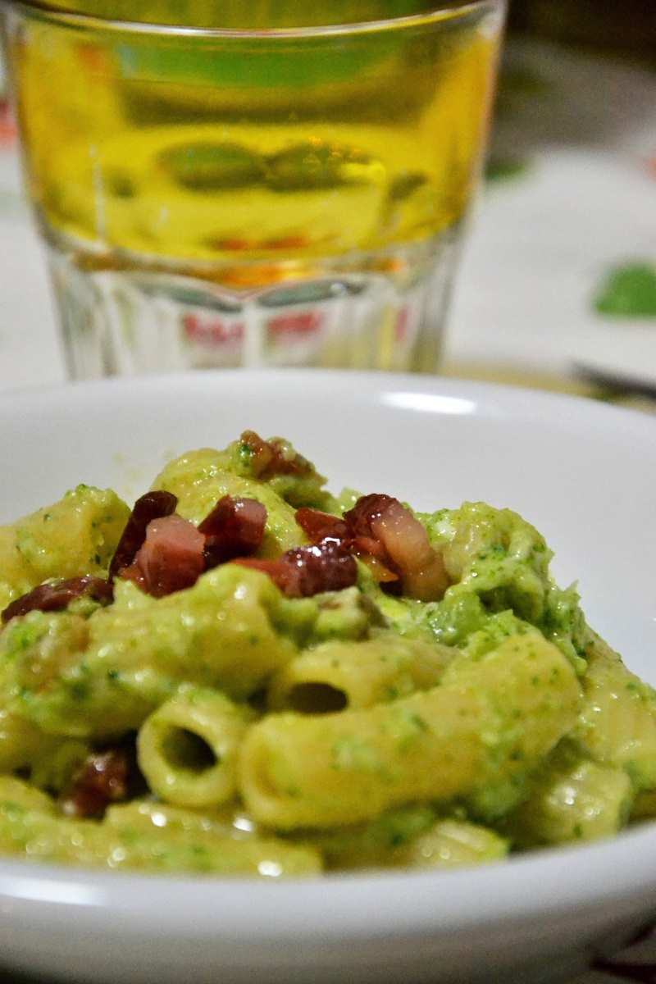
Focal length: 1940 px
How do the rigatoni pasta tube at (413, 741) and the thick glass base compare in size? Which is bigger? the thick glass base
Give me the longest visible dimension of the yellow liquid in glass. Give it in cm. approx. 7.7 cm
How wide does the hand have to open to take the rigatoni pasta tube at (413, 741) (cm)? approx. 1.2 cm
